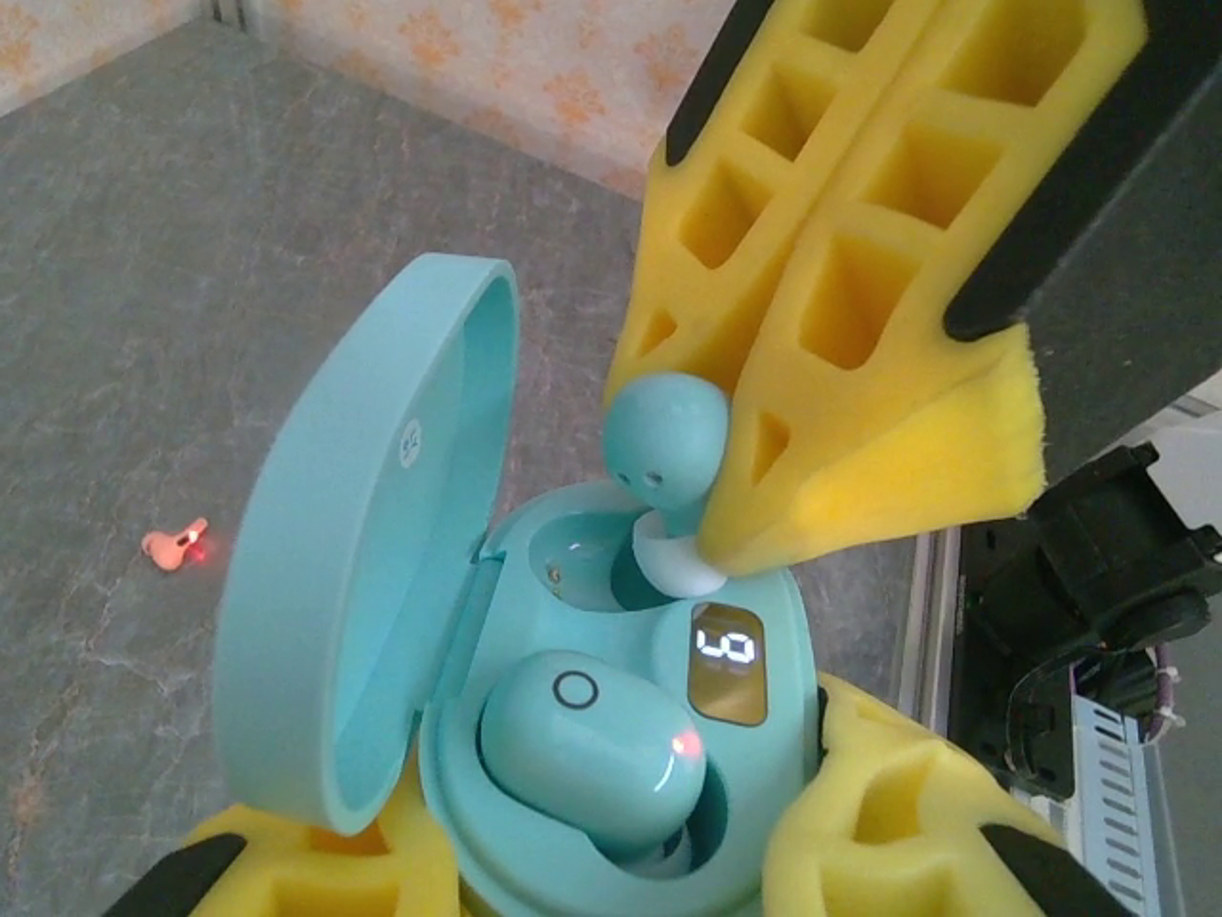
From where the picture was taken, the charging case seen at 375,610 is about 8 centimeters away.
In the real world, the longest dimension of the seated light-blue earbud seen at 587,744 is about 2 centimeters.
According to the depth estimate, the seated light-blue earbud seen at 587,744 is 7 centimeters from the camera.
